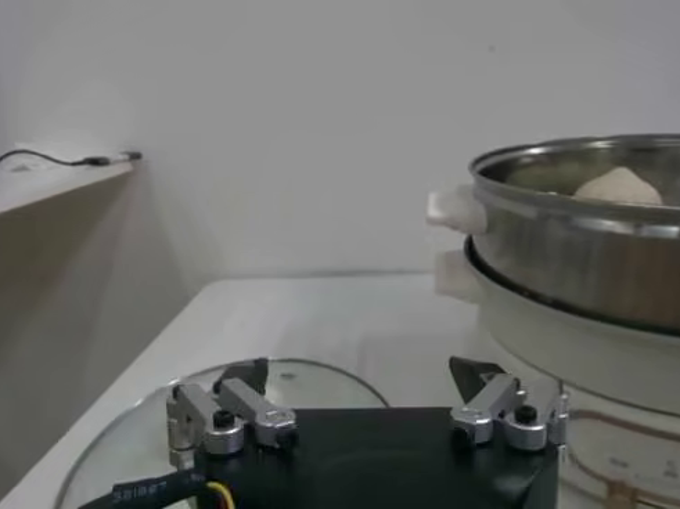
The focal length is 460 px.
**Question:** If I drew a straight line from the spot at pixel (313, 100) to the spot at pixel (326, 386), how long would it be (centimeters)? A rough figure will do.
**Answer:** roughly 41 cm

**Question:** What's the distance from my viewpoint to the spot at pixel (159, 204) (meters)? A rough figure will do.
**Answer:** roughly 0.75 m

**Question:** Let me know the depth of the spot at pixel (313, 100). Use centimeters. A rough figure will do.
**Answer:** roughly 66 cm

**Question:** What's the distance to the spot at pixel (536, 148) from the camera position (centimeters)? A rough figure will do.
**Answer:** roughly 46 cm

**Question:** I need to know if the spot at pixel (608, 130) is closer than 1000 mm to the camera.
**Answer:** yes

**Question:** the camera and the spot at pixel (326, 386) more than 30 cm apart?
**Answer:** yes

